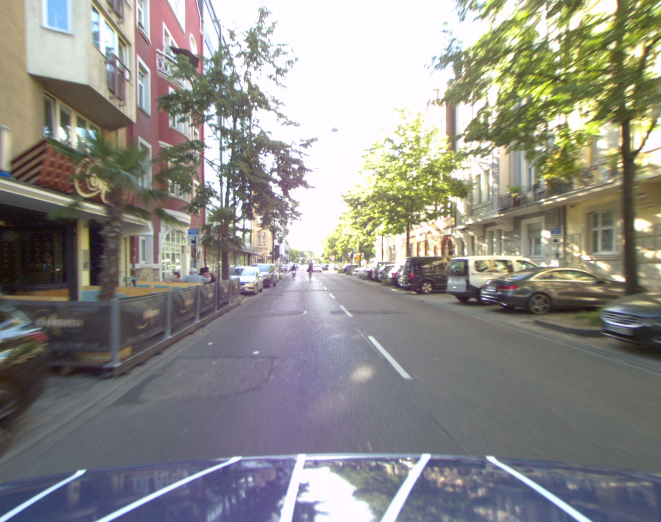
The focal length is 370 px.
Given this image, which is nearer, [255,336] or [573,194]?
[255,336]

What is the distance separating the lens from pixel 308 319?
36.7 feet

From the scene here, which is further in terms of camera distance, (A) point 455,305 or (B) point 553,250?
(B) point 553,250

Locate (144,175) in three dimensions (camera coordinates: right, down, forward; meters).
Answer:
(-2.68, -1.22, 5.11)

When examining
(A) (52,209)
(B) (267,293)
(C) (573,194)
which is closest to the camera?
(A) (52,209)

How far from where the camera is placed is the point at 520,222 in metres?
22.3

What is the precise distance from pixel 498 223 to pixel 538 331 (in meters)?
15.7

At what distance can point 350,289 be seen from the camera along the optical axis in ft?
77.6

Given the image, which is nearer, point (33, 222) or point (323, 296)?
point (33, 222)

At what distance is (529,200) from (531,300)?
12.2 meters

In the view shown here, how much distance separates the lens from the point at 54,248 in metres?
13.7

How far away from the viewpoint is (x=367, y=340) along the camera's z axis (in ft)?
26.6

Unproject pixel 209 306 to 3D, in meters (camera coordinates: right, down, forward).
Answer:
(-3.33, 1.25, 9.75)

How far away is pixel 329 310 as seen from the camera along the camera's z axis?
517 inches

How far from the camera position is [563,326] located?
9.30 m

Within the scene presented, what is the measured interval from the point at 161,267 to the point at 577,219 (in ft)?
65.2

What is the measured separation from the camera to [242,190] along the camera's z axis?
14.1 meters

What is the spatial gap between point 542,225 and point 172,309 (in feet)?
65.3

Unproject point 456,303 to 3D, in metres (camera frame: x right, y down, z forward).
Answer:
(4.97, 1.73, 15.21)

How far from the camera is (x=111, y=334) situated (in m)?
4.70

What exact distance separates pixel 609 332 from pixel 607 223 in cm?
1204

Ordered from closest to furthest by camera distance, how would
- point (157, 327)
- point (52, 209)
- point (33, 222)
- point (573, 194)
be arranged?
point (157, 327) < point (52, 209) < point (33, 222) < point (573, 194)

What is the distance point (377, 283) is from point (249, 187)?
15.8 meters
